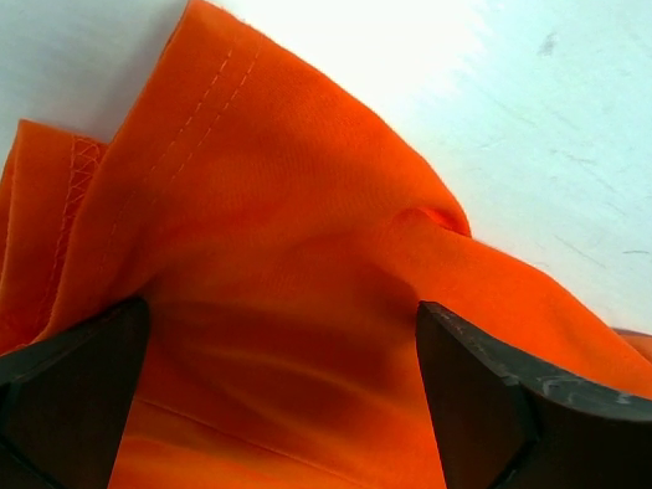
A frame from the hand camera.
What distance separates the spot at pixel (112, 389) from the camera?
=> 12.1 cm.
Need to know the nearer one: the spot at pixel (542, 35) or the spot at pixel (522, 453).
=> The spot at pixel (522, 453).
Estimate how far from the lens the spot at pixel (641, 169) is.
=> 16.9 cm.
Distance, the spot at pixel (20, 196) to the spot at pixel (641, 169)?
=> 18.9 cm.
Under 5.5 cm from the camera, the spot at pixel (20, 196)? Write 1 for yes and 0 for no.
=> 0
